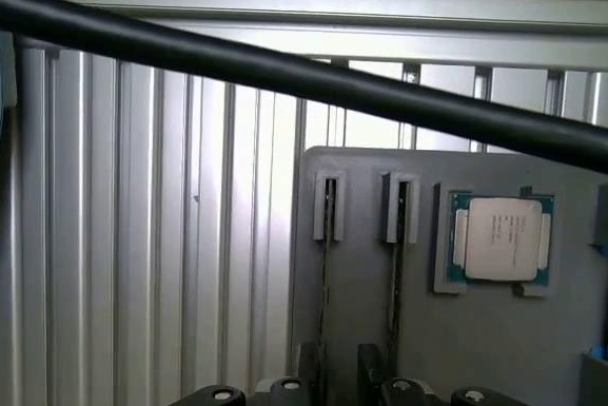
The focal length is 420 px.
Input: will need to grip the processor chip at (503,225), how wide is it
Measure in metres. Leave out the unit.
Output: 0.039
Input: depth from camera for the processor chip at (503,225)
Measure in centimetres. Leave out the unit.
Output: 21.1
